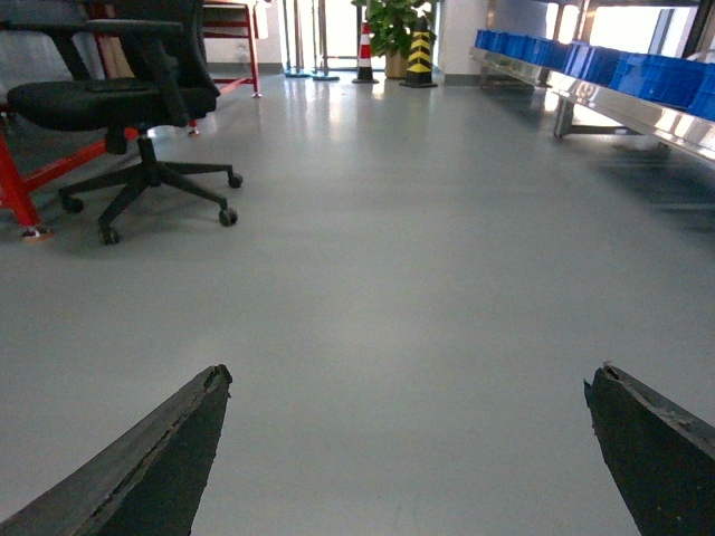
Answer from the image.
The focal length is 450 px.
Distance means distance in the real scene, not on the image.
Prompt: Point (x=83, y=105) from point (x=174, y=46), distance?
Response: 0.35 m

Prompt: Compute the depth of point (x=53, y=496) in camera coordinates.
Response: 0.07 m

Prompt: which one is more distant point (x=123, y=439) or point (x=225, y=166)
Response: Point (x=225, y=166)

Prompt: Along the viewing direction, how far away is point (x=83, y=105)?
Response: 1.20 m

Prompt: Along the viewing direction, how far away is point (x=637, y=399)?
Response: 0.08 m

